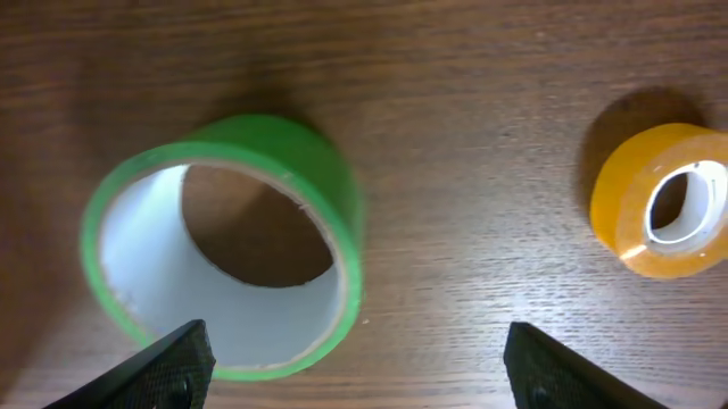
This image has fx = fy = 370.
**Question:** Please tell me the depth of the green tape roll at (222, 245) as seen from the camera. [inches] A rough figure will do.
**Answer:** Looks like 7 inches.

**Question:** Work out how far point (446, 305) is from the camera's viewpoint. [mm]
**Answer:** 179 millimetres.

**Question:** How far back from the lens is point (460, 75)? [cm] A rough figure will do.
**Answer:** It's 14 centimetres away.

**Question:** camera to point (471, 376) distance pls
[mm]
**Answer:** Point (471, 376) sits about 195 millimetres away.

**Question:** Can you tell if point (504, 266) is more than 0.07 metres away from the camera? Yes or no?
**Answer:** Yes.

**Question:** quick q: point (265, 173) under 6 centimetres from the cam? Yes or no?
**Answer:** No.

